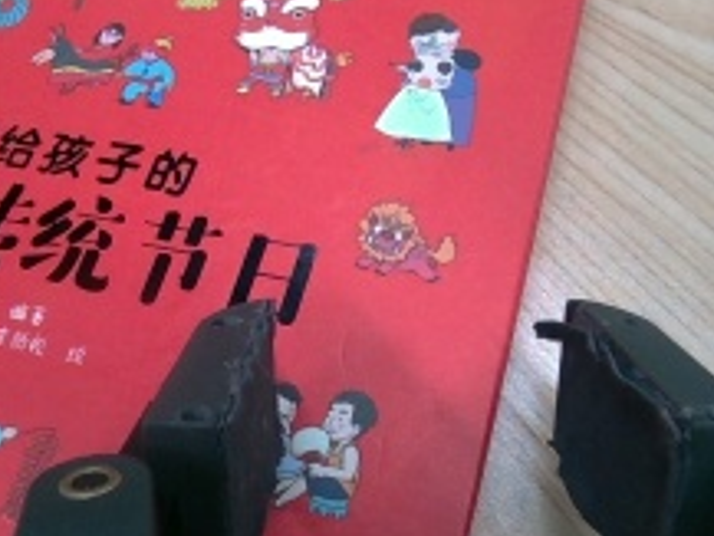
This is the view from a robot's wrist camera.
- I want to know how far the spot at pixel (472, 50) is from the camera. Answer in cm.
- 13.8 cm
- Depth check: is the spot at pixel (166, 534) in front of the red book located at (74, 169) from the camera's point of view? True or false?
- true
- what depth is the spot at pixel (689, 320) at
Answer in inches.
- 4.7 in
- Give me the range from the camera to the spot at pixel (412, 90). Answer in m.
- 0.136 m
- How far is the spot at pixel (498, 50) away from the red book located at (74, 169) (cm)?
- 8.4 cm
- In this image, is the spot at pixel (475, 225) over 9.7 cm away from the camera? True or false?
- true
